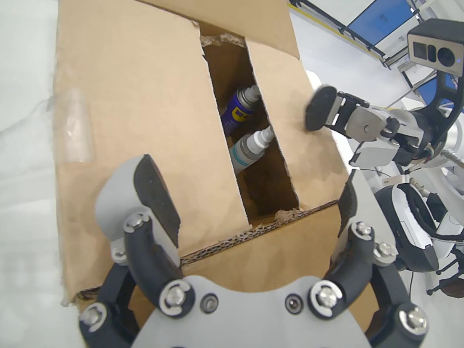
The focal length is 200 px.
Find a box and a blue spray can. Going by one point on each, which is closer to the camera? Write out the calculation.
Box: pixel (164, 28), depth ≈ 19.1 cm
Blue spray can: pixel (242, 105), depth ≈ 29.3 cm
Compare the depths: 19.1 < 29.3
Closer: box
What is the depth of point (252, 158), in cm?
27.4
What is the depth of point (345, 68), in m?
2.88
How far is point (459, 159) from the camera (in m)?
0.23
